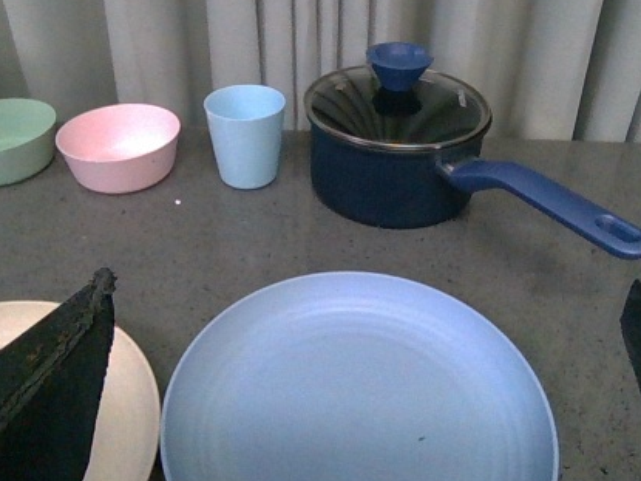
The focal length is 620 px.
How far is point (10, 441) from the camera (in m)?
0.071
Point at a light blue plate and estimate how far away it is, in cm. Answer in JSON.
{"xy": [345, 396], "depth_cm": 38.5}
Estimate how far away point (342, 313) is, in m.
0.439
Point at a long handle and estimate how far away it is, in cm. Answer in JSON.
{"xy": [623, 238], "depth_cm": 37.3}
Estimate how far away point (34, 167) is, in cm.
61.2
